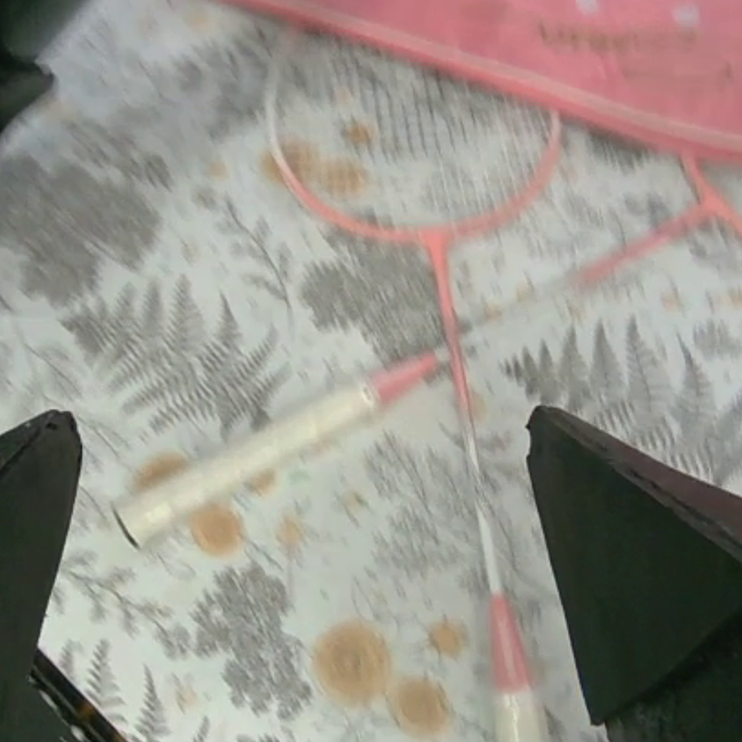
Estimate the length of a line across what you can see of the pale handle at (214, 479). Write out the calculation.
Actual size ≈ 16.4 cm
Edges: (123, 527), (375, 397)
Apparent size = √((375 - 123)² + (527 - 397)²) = 284 px
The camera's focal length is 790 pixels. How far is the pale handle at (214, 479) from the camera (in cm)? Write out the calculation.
Distance = focal length · actual size / apparent size = 790 · 16.4 / 284 = 45.6 cm
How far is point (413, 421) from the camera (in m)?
0.477
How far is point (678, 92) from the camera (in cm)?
50.8
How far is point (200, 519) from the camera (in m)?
0.468
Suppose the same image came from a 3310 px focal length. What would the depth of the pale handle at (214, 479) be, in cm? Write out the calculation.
Distance = focal length · actual size / apparent size = 3310 · 16.4 / 284 = 191.1 cm
